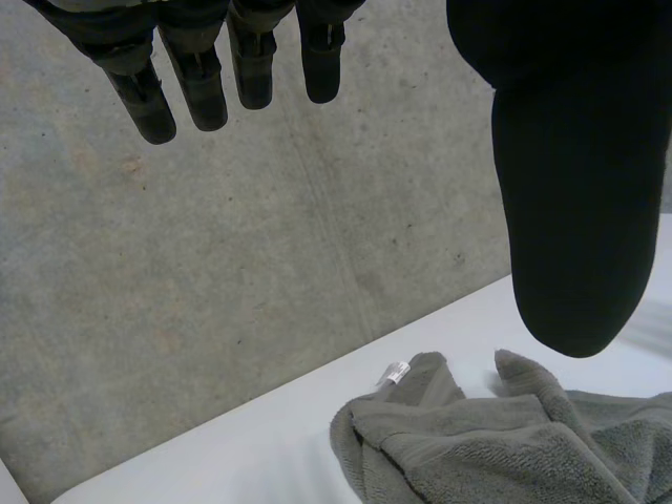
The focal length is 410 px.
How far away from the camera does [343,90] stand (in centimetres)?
66.5

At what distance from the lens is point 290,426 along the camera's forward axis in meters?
0.58

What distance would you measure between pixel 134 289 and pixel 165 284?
43 millimetres

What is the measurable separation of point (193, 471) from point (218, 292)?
0.25m

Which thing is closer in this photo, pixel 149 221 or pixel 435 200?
pixel 149 221

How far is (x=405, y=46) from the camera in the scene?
68.6 centimetres

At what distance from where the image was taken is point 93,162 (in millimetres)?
573

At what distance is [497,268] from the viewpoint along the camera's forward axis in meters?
0.80

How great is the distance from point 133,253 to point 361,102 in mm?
427

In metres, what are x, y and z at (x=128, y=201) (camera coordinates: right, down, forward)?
(-0.301, -0.079, 0.592)

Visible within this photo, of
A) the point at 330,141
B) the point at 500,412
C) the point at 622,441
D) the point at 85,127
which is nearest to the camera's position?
the point at 622,441

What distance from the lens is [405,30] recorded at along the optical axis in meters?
0.68

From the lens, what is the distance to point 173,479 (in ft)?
1.79

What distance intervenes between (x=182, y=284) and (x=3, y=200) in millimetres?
254

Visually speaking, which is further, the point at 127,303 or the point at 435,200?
the point at 435,200

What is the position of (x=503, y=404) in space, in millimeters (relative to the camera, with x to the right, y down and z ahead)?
(174, 156, 428)

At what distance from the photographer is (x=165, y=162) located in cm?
60.0

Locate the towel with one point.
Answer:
(504, 446)
